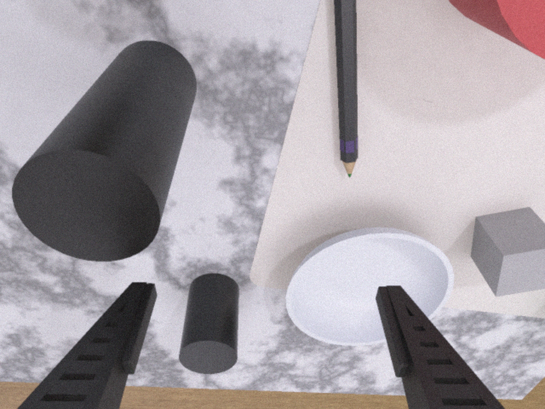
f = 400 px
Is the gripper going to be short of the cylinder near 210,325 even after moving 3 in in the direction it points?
Nope.
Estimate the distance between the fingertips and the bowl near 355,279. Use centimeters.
Distance is 13 cm.
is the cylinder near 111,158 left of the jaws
Yep.
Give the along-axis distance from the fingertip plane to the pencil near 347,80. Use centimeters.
8 cm ahead.
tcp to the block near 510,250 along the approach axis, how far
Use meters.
Roughly 0.06 m ahead of the tips.
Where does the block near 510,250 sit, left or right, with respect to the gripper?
right
